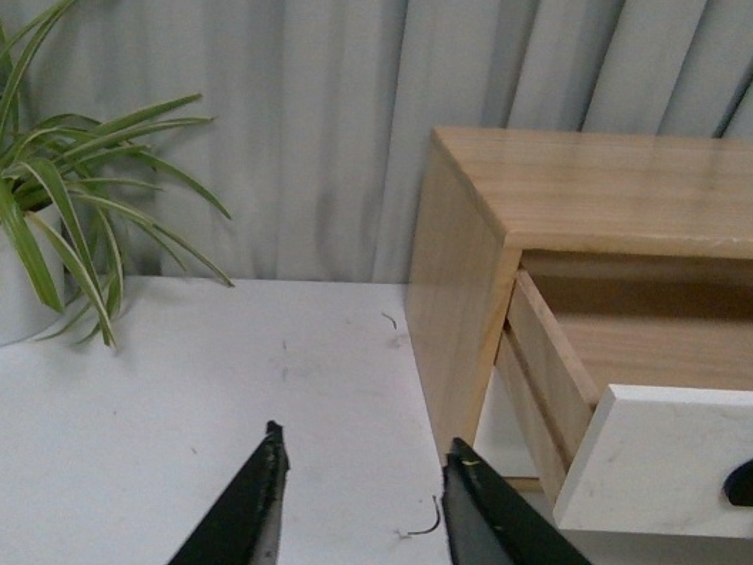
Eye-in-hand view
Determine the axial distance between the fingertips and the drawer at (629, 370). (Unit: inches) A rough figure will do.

8 inches

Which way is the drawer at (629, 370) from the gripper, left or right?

right

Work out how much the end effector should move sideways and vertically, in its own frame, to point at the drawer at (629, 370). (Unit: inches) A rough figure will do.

8 inches right, 5 inches down

